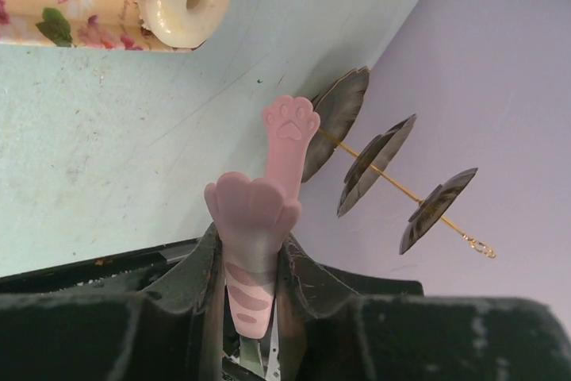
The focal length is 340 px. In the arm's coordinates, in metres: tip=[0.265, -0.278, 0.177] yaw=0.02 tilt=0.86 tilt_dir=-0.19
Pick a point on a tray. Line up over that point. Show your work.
Tray: pixel (97, 24)
Spot straight below the gripper: (46, 60)
Error right in the image ~ 0.037 m
Error up in the image ~ 0.007 m
Image right, in the arm's axes = (cos(yaw), sin(yaw)) = (cos(0.02), sin(0.02)) = (1.000, 0.020)
Image up, in the arm's axes = (-sin(yaw), cos(yaw)) = (-0.020, 1.000)
Move = error right * image right + error up * image up = 0.037 * (1.000, 0.020) + 0.007 * (-0.020, 1.000) = (0.037, 0.008) m
Target = tip + move = (0.265, -0.278) + (0.037, 0.008) = (0.302, -0.270) m
Length of the move = sqrt(0.037**2 + 0.008**2) = 0.038 m
Lined up before the move (within 0.02 m)? 0.038 >= 0.02, so no
